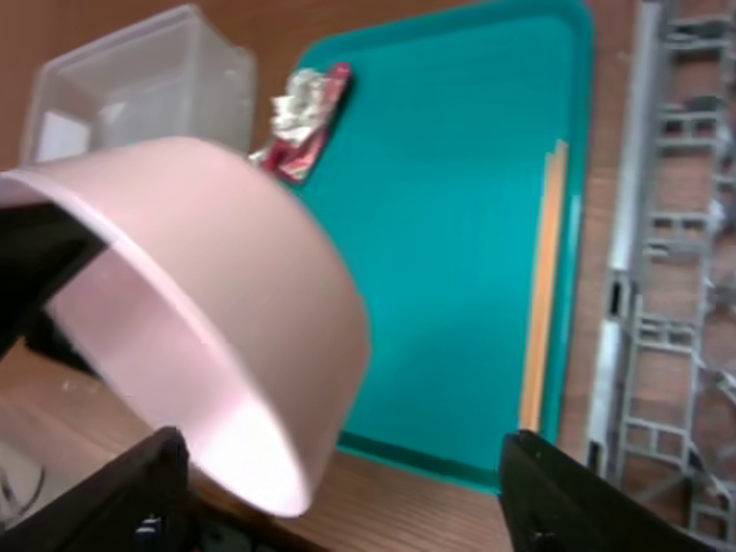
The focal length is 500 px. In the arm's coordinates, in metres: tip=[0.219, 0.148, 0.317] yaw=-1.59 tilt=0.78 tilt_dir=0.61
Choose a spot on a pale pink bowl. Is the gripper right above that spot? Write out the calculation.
Pale pink bowl: at (210, 315)
Going straight down, the gripper lands at: (563, 389)
Gap right in the picture ≈ -0.019 m
Gap up in the picture ≈ 0.027 m
Picture right, in the arm's axes = (cos(yaw), sin(yaw)) = (cos(-1.59), sin(-1.59)) = (-0.019, -1.000)
Picture up, in the arm's axes = (-sin(yaw), cos(yaw)) = (1.000, -0.019)
Move = gap right × picture right + gap up × picture up = -0.019 × (-0.019, -1.000) + 0.027 × (1.000, -0.019) = (0.027, 0.018) m
New position = tip + move = (0.219, 0.148) + (0.027, 0.018) = (0.246, 0.166) m
Length of the move = √(0.027² + 0.018²) = 0.032 m
Lined up (within 0.02 m)? 0.032 ≥ 0.02, so no
